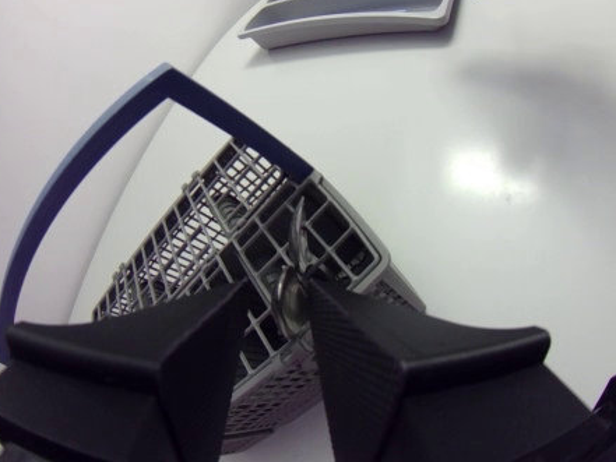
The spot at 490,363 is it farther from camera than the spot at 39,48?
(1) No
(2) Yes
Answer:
1
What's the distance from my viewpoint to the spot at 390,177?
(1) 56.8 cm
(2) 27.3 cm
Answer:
2
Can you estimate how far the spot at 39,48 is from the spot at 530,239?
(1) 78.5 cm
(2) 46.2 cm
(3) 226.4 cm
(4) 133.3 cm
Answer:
1
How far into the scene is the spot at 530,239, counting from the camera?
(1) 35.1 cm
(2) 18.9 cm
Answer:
2
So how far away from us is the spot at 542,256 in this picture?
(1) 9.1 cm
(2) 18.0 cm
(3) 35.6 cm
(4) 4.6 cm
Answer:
2
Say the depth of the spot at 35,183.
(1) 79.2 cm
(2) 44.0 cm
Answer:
2
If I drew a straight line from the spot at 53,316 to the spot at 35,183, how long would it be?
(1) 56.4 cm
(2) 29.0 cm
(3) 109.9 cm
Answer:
2
